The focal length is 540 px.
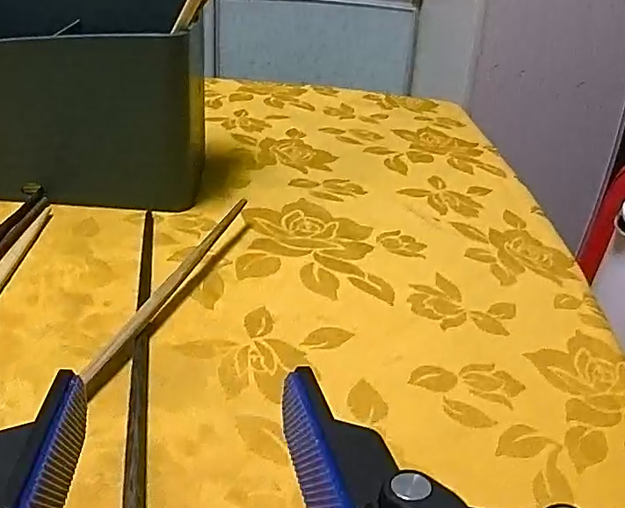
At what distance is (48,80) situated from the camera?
27.5cm

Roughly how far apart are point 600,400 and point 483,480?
0.289 feet

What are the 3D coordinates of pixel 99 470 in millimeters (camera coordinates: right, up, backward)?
(-75, -81, -177)

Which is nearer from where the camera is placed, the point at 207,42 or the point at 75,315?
the point at 75,315

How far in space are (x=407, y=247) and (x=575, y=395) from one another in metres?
0.136

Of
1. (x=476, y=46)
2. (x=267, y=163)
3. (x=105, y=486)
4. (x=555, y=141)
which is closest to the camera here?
(x=105, y=486)

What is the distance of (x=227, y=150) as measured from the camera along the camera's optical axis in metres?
0.413

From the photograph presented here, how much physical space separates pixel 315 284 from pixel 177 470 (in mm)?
131

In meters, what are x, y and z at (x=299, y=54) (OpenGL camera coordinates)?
(-0.013, 0.379, -0.988)

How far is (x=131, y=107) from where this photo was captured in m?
0.289

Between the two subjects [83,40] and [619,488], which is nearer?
[619,488]

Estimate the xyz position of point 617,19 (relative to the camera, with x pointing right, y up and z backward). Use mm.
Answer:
(517, 362, -716)

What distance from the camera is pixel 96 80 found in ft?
0.913

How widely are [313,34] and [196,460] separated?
0.920 metres

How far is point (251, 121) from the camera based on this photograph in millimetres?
473

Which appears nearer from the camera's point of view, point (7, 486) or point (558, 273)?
point (7, 486)

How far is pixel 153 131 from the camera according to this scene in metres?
0.299

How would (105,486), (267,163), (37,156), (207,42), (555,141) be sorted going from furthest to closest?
(207,42) > (555,141) > (267,163) > (37,156) > (105,486)

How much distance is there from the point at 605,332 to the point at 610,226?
45.8 cm

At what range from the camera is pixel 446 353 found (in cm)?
25.5

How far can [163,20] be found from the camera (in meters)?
0.300

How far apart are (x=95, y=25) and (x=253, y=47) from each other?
0.716 metres

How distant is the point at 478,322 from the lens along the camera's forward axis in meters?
0.277
